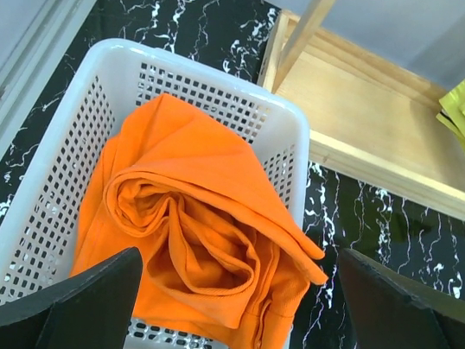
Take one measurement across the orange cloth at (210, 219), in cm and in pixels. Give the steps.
Physical span: about 20.9 cm
Edge pixels: (148, 322), (252, 152)
Span in pixels = sqrt((252 - 148)^2 + (322 - 152)^2) = 199 px
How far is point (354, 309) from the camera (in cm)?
12.8
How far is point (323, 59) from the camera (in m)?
0.614
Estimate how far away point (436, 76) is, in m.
0.711
